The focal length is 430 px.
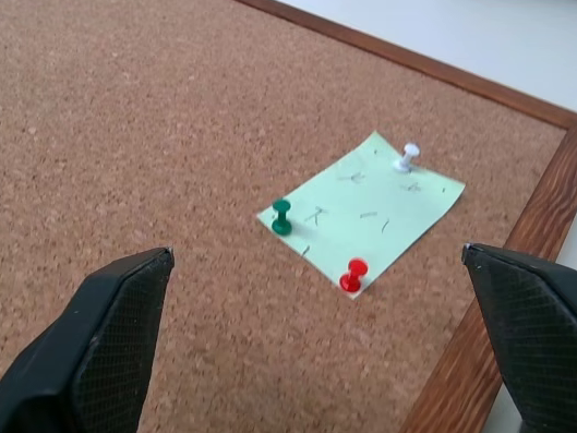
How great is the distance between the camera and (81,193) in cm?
16.9

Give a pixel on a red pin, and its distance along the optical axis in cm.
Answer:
(352, 276), 14.6 cm

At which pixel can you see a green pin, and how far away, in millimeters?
(281, 217), 158 millimeters

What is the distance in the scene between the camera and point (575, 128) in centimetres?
22.2

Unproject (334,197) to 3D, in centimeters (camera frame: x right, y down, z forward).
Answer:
(1.9, -0.8, 17.7)

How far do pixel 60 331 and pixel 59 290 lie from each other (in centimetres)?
8.6

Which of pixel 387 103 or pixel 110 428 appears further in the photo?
pixel 387 103

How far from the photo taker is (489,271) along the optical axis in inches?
3.60

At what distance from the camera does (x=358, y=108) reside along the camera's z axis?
0.224 m

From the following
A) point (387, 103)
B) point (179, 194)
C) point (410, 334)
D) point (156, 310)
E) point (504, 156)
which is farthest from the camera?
point (387, 103)

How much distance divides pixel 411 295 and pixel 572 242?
89mm

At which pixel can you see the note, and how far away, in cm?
[363, 214], 17.2 cm

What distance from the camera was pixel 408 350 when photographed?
134mm

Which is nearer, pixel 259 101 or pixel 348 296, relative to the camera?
pixel 348 296

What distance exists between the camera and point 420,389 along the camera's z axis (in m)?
0.126

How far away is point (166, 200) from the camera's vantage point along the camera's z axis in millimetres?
170

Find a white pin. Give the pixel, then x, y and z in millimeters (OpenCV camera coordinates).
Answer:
[407,157], at (52, -26, 188)

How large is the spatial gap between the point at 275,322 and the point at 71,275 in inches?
2.82

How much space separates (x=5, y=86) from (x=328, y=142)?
169 millimetres

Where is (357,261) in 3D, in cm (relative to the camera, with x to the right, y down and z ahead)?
(2.3, 1.5, 14.2)

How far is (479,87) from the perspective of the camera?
0.799 feet
